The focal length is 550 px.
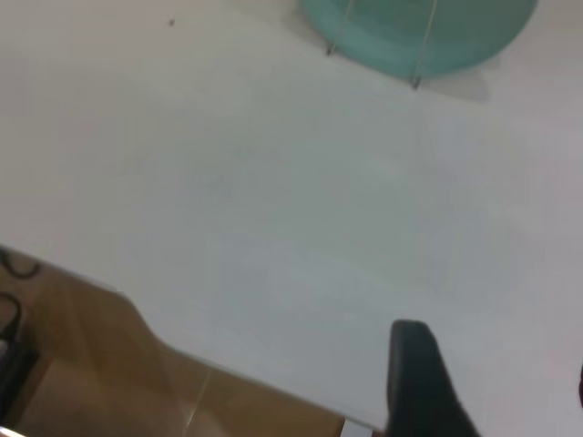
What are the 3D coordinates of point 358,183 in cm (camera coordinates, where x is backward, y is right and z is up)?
(-46.3, 6.0, 3.3)

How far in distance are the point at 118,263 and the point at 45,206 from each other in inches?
3.05

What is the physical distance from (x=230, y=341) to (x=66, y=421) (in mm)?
965

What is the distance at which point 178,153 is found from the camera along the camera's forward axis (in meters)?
0.464

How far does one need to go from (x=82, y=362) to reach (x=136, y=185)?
0.929 meters

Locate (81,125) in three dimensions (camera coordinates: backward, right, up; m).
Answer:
(-0.469, -0.172, 0.082)

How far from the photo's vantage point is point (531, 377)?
16.20 inches

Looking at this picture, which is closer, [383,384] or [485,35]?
[383,384]

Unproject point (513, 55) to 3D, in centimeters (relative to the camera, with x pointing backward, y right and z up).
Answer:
(-52.2, 21.1, 15.7)

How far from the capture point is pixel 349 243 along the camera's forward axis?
44.3 centimetres

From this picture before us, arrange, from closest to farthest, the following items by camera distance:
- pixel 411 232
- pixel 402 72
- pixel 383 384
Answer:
pixel 383 384 → pixel 411 232 → pixel 402 72

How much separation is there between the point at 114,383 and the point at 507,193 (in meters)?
1.027

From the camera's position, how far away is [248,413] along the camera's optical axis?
48.04 inches

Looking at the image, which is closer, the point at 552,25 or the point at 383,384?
the point at 383,384

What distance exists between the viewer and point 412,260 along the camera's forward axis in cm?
44.0

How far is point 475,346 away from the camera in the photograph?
0.418m

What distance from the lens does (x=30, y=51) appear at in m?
0.493

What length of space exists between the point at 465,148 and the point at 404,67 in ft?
0.307

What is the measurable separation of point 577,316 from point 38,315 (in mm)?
1166

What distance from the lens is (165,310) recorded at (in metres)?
0.414

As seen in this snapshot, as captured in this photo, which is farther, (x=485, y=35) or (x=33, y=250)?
(x=485, y=35)

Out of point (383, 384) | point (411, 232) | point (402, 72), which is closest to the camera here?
point (383, 384)

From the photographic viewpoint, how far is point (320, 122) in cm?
48.3
